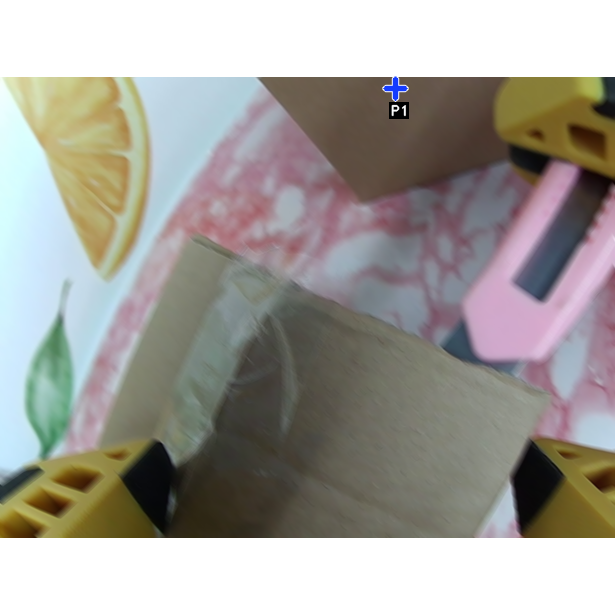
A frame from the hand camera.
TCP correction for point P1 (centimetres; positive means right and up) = [+5, +8]
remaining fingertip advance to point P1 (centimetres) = 17
